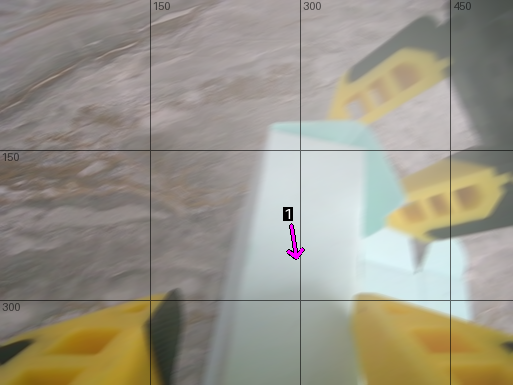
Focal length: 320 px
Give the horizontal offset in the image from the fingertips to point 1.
right by 0.010 m
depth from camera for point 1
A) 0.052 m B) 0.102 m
B
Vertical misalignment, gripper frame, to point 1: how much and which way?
up by 0.009 m
